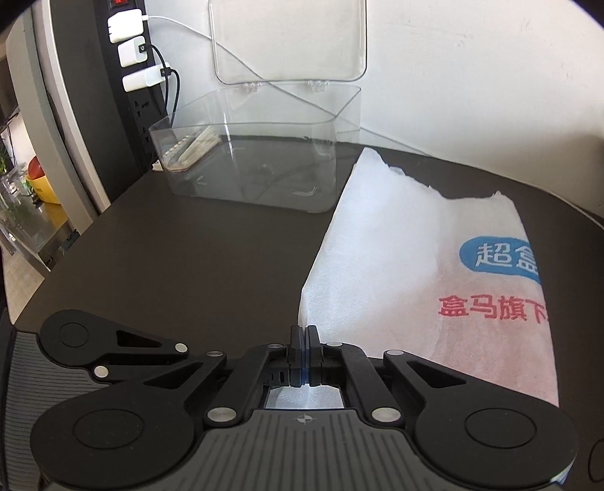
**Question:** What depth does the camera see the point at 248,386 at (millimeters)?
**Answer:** 66 millimeters.

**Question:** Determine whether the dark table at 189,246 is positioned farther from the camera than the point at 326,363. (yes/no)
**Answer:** Yes.

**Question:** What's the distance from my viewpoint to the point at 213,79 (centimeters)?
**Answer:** 38 centimeters.

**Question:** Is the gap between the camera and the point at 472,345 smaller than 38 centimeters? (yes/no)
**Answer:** Yes.

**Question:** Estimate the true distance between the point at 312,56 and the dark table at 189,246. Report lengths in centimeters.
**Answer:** 31 centimeters.

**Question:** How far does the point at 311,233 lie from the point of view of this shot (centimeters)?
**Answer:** 27 centimeters.

